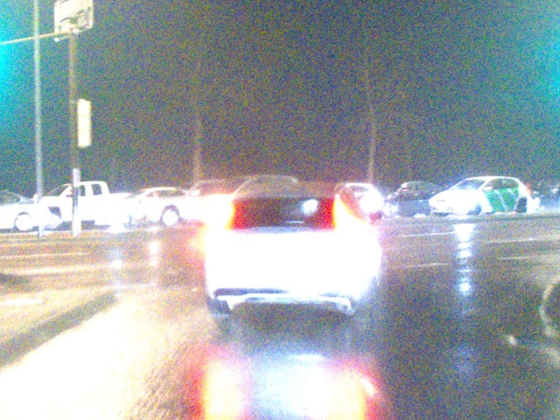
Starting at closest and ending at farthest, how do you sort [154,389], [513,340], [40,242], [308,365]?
1. [154,389]
2. [308,365]
3. [513,340]
4. [40,242]

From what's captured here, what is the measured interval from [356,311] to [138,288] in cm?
489

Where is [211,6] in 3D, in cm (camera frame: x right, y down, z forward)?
(-314, -888, 4549)

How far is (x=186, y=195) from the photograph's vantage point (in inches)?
1340

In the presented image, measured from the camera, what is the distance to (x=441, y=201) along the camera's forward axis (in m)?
37.5

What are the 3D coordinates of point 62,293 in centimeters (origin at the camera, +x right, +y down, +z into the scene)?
(-268, 100, 1227)

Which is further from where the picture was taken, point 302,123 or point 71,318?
point 302,123

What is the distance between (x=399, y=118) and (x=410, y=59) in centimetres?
1343

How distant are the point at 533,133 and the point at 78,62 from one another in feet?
50.8

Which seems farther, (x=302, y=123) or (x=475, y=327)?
(x=302, y=123)

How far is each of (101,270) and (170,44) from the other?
1113 inches

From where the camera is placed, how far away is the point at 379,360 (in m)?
8.78

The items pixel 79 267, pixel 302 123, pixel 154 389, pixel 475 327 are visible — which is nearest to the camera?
pixel 154 389

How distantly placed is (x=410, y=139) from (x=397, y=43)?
19.7 feet

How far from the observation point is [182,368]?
27.0ft

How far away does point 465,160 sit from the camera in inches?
2803

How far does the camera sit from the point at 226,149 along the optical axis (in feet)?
198

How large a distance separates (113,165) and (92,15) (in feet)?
107

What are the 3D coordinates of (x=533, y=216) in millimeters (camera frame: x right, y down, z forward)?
(8511, 177, 34936)

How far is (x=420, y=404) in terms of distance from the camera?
7.15 m

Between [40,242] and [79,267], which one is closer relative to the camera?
[79,267]

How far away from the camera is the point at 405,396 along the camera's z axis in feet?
24.6

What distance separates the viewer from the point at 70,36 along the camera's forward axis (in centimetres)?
2585
